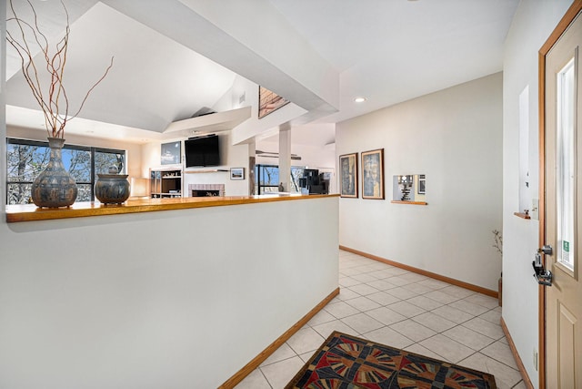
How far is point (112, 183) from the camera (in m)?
1.316
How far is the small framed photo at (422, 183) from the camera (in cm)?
425.8
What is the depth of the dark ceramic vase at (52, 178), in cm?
112.6
